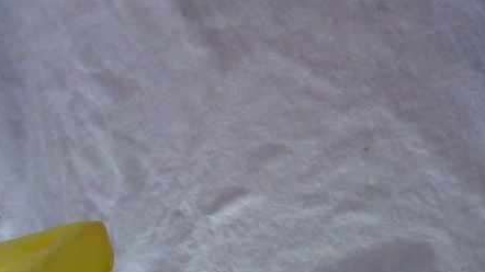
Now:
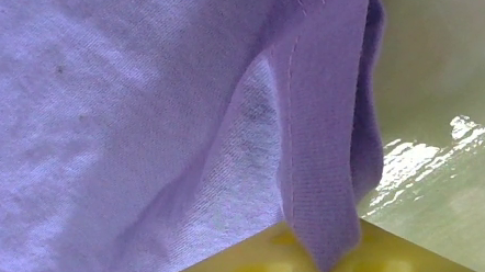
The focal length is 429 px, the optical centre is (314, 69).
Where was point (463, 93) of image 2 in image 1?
out of view
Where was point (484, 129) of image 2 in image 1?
out of view
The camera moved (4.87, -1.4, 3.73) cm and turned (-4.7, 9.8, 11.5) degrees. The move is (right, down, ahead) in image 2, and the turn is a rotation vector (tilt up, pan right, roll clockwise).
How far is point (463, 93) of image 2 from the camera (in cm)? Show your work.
In image 1: out of view, so can't triangulate
Depth ≈ 10.4 cm
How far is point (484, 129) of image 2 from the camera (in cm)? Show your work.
In image 1: out of view, so can't triangulate
Depth ≈ 10.6 cm
